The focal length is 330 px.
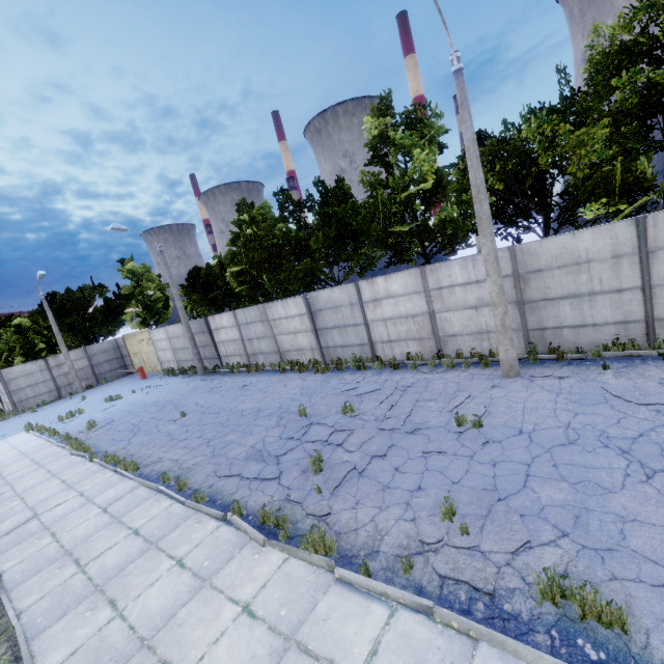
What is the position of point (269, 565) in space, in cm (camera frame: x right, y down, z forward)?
(-103, 385, 546)

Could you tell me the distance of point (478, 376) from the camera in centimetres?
1070

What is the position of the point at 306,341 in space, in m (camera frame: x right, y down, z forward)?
(-1.31, 0.51, 17.11)

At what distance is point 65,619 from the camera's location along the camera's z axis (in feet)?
17.9

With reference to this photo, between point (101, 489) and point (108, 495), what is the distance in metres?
0.81

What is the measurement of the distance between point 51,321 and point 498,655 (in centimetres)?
3549

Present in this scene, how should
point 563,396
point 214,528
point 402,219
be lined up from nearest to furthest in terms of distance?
point 214,528 → point 563,396 → point 402,219

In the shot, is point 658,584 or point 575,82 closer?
point 658,584

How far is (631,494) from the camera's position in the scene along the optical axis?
502 centimetres

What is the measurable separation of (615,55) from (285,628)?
1700 centimetres

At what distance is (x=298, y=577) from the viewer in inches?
201

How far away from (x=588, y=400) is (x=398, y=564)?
19.8 ft

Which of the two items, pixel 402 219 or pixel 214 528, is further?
pixel 402 219

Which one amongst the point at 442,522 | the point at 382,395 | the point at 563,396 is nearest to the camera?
the point at 442,522

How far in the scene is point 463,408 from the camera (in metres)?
8.91

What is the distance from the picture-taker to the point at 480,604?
4.06 meters

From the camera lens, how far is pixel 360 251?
54.0 ft

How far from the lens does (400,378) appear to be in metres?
12.3

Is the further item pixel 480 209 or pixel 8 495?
pixel 8 495

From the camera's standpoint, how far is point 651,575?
3.89m

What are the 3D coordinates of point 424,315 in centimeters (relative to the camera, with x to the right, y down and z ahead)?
(364, -63, 1302)

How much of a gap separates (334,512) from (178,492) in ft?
15.0

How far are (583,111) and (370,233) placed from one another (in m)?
8.41
